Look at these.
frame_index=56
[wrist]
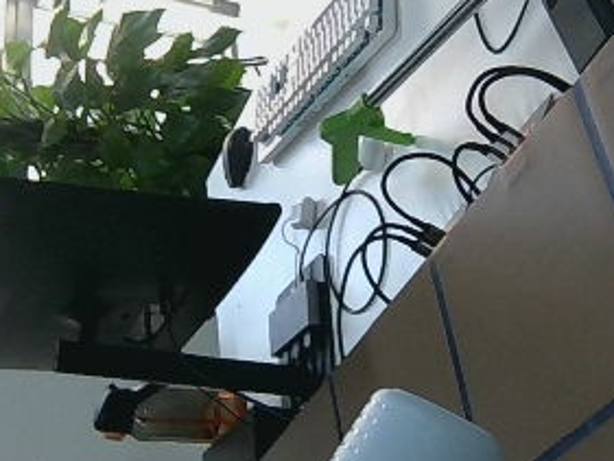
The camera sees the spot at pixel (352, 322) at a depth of 1.23 m.
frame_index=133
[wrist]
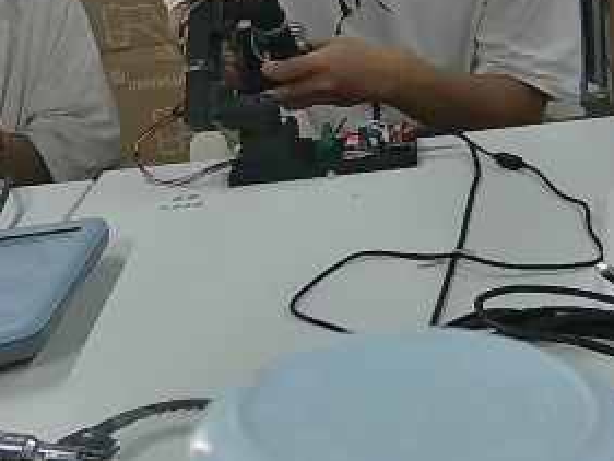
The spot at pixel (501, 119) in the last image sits 1.34 m from the camera.
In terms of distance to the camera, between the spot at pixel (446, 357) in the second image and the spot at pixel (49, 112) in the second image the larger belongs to the spot at pixel (49, 112) in the second image.
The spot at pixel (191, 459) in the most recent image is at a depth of 0.12 m.
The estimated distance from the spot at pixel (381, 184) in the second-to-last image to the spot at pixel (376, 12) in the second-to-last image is 0.21 m.
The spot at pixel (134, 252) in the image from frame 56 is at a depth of 1.16 m.
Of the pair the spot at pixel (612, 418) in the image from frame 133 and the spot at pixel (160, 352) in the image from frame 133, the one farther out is the spot at pixel (160, 352) in the image from frame 133.
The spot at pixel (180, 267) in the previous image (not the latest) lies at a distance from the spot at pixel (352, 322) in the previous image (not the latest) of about 0.22 m.
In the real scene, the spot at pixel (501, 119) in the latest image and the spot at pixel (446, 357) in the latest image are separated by 1.24 m, point to point.
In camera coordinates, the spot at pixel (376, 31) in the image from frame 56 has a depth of 1.24 m.
